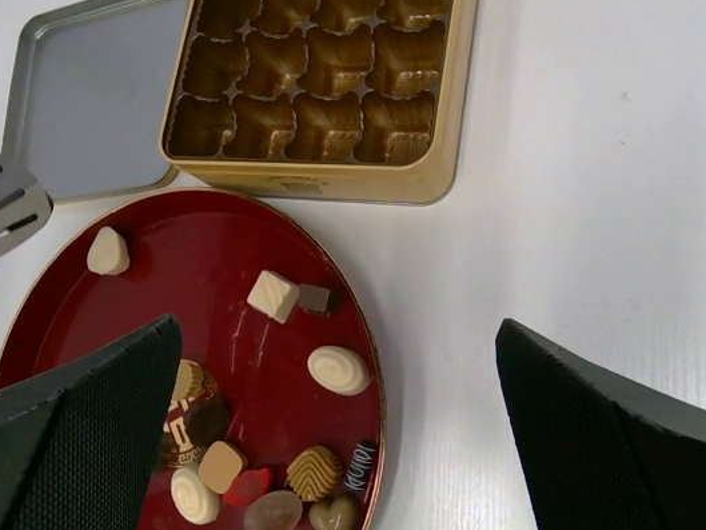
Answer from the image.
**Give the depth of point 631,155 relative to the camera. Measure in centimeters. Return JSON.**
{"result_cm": 29}

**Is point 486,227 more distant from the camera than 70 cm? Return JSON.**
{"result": false}

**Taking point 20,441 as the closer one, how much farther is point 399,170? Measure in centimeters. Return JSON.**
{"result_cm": 20}

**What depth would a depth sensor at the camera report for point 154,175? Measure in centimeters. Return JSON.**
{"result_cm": 40}

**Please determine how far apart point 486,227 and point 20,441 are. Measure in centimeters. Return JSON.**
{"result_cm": 27}

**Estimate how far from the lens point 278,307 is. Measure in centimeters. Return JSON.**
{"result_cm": 32}

